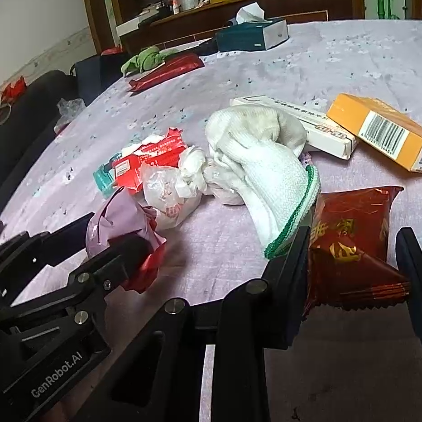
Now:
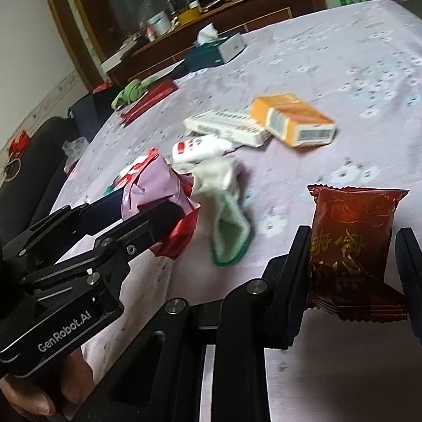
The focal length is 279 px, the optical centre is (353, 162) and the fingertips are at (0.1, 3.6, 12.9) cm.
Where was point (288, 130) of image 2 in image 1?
[404, 147]
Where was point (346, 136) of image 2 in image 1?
out of view
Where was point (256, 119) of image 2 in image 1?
[338, 122]
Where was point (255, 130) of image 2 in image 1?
[342, 136]
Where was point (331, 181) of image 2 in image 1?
out of view
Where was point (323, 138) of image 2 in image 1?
out of view
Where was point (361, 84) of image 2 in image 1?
out of view
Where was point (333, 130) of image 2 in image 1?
out of view
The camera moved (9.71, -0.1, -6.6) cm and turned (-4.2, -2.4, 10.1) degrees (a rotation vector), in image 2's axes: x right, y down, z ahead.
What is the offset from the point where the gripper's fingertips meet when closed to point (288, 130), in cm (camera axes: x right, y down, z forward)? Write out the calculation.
Match in image 1: (404, 147)
Lens distortion: small
Corrected for the turn = (404, 147) rotated by (4.2, 2.4, -10.1) degrees = (411, 116)
Shift in x = 411 - 288 = 123 px
Pixels from centre = 411 - 353 = 58 px
Depth = (focal length * move right - pixels from centre * move ahead) / shift = (279 * 9.71 - 58 * (-6.6)) / 123 = (2709.09 - (-382.8)) / 123 = 3091.89 / 123 = 25.1 cm
Right of the camera: about -6.0 cm
Down from the camera: about -2.9 cm
From the fingertips = (right, down, depth) - fingertips = (-6.0, -2.9, 25.1) - (0.1, 3.6, 12.9) = (-6.1, -6.5, 12.2) cm
Between the fingers? no
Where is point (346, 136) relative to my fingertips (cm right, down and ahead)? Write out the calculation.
Match in image 1: out of view, so can't triangulate
Depth by eye: about 27.4 cm
Right of the camera = (x - centre x) * depth / focal length = (346 - 353) * 27.4 / 279 = -0.7 cm
Down from the camera = (y - centre y) * depth / focal length = (136 - 162) * 27.4 / 279 = -2.6 cm
From the fingertips = (right, down, depth) - fingertips = (-0.7, -2.6, 27.4) - (0.1, 3.6, 12.9) = (-0.8, -6.2, 14.5) cm
Between the fingers? no
